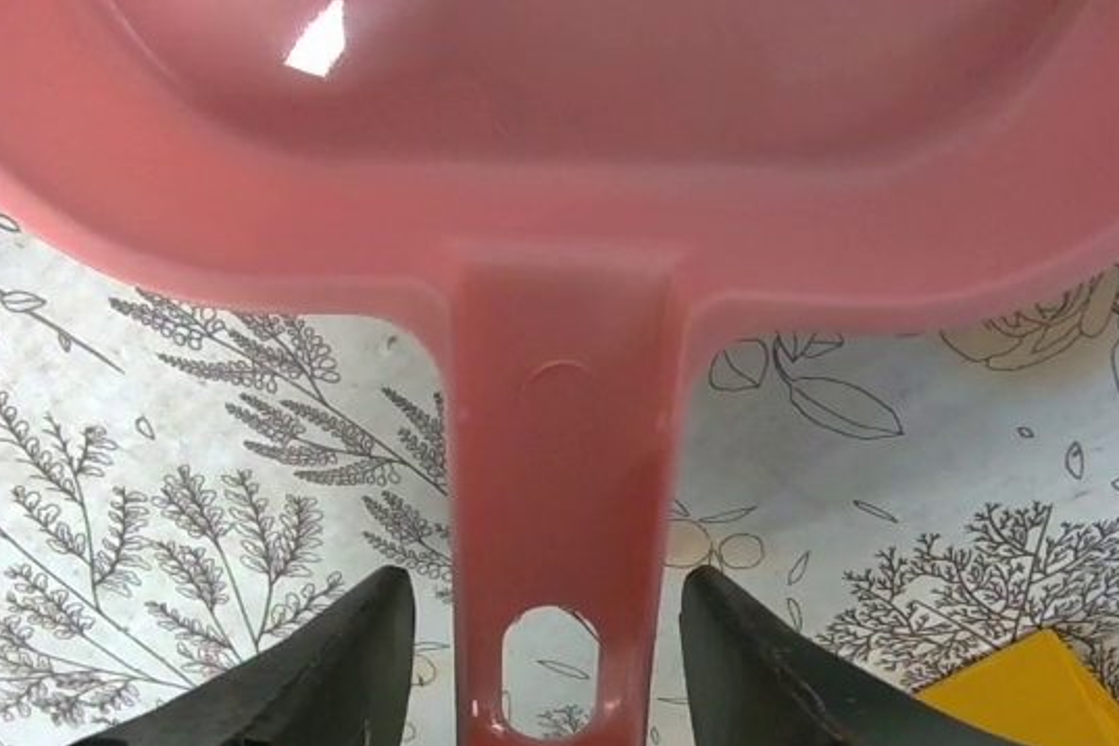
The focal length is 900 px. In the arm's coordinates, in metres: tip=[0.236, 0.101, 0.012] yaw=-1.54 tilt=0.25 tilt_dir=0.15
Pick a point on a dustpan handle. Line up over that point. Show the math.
Dustpan handle: at (555, 572)
Where the gripper would land: (547, 545)
Gap right in the image ≈ 0.003 m
Gap up in the image ≈ 0.022 m (measured in the arm's xy plane; from this camera angle, the point appears below the landing spot)
Image right, in the arm's axes = (cos(yaw), sin(yaw)) = (cos(-1.54), sin(-1.54)) = (0.031, -1.000)
Image up, in the arm's axes = (-sin(yaw), cos(yaw)) = (1.000, 0.031)
Move = gap right × image right + gap up × image up = 0.003 × (0.031, -1.000) + 0.022 × (1.000, 0.031) = (0.022, -0.002) m
New position = tip + move = (0.236, 0.101) + (0.022, -0.002) = (0.258, 0.099) m
Length of the move = √(0.022² + (-0.002)²) = 0.022 m
Lined up before moving (within 0.02 m)? 0.022 ≥ 0.02, so no
